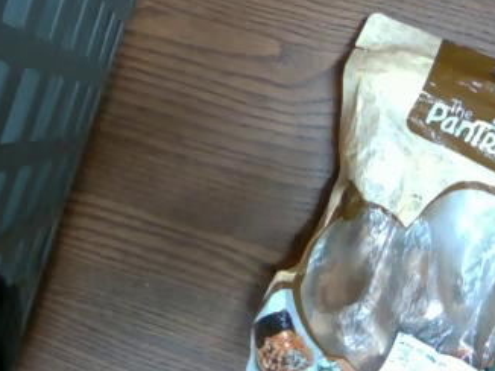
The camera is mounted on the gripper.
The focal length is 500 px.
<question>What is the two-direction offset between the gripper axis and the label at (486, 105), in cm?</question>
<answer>13 to the right, then 3 down</answer>
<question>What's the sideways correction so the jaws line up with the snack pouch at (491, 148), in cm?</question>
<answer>13 to the right</answer>
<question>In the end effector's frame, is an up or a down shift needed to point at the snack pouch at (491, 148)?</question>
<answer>down</answer>
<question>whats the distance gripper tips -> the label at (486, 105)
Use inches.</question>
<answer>8</answer>
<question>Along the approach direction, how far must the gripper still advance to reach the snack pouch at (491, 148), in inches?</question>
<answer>6</answer>
